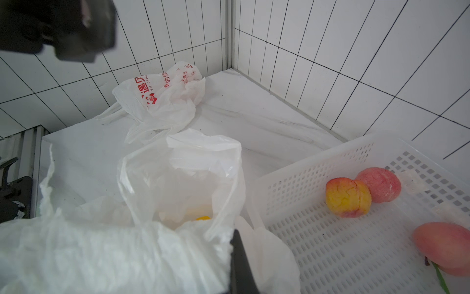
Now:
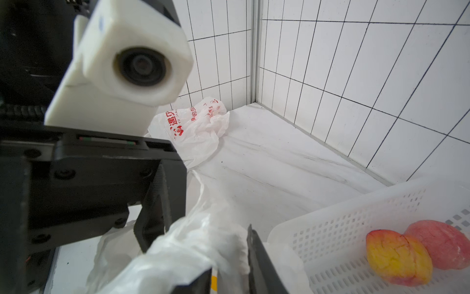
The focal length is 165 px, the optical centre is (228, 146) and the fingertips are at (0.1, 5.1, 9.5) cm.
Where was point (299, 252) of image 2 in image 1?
[272, 202]
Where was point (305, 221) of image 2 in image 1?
[277, 175]
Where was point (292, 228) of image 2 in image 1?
[266, 182]
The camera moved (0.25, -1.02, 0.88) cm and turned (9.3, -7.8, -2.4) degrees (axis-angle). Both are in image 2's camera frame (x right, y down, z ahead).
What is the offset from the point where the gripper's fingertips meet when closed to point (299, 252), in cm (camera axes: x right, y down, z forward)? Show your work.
In image 1: (272, 202)
Lens distortion: small, but non-square pixels can throw off triangulation
Estimated depth ≈ 24.6 cm
Right of the camera ≈ 10.6 cm
Down from the camera ≈ 14.7 cm
Offset = (right, down, depth) − fingertips = (10.6, 14.7, 24.6) − (0.1, 5.1, 9.5) = (10.5, 9.6, 15.1) cm
Would closing now pinch that exact spot? no
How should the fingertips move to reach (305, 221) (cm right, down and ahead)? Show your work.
In image 1: (277, 175)
Lens distortion: small, but non-square pixels can throw off triangulation
Estimated depth ≈ 23.6 cm
Right of the camera ≈ 11.1 cm
Down from the camera ≈ 10.0 cm
Offset = (right, down, depth) − fingertips = (11.1, 10.0, 23.6) − (0.1, 5.1, 9.5) = (11.0, 4.9, 14.1) cm
Would closing now pinch that exact spot? no
